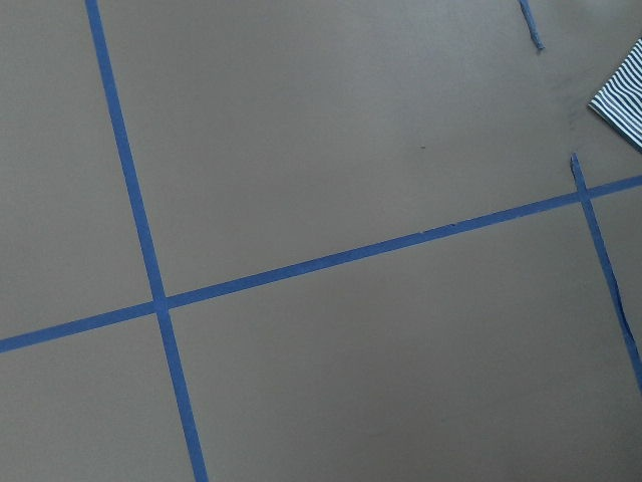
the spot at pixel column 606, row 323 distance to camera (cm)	43.7
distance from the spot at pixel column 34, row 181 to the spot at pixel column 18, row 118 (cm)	5.6
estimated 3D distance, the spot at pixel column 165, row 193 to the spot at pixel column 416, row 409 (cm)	28.6
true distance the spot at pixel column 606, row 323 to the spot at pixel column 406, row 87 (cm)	29.0
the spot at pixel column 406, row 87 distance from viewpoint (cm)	43.9
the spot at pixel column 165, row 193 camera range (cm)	40.0
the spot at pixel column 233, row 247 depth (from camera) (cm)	40.2
